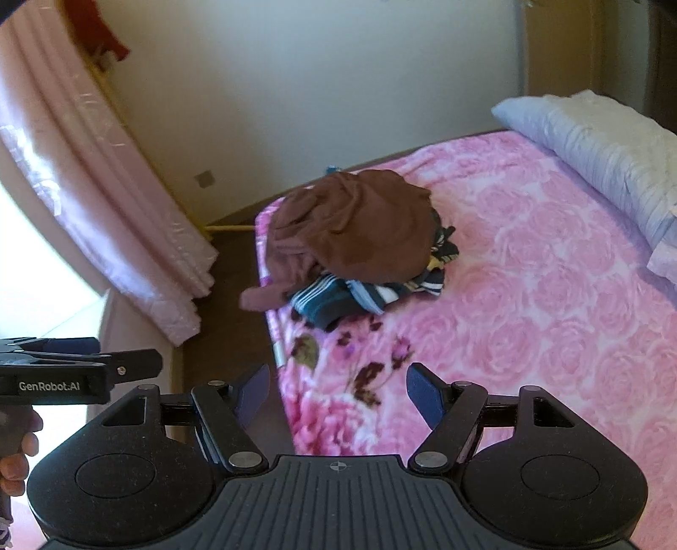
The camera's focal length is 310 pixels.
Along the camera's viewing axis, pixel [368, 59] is 1.28 m out.
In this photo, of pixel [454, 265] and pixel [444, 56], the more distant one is pixel [444, 56].
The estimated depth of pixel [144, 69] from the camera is 1.00 m.
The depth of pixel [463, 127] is 1.64 m.
